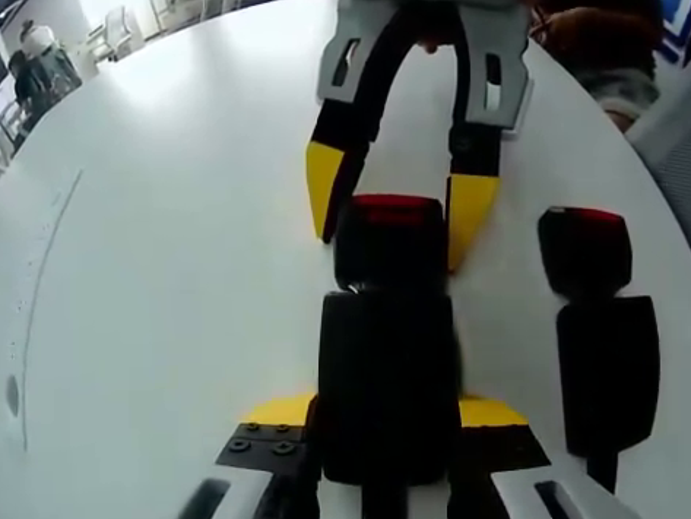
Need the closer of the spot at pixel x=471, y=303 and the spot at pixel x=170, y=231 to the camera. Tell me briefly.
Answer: That's the spot at pixel x=471, y=303.
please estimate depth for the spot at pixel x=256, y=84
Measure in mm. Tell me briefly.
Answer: That's 257 mm.
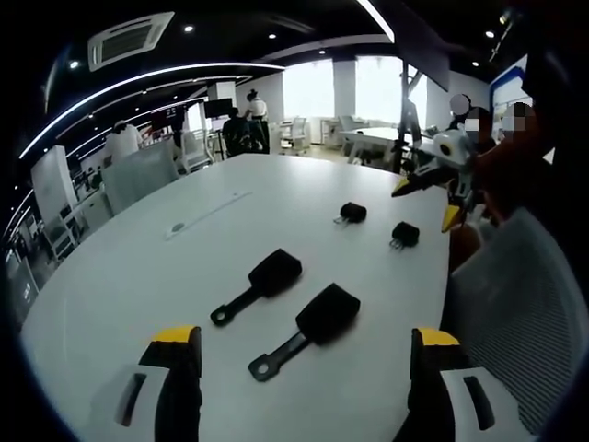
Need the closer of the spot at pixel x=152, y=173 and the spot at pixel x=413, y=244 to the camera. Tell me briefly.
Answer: That's the spot at pixel x=413, y=244.
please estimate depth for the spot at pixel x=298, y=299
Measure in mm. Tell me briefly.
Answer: That's 275 mm.
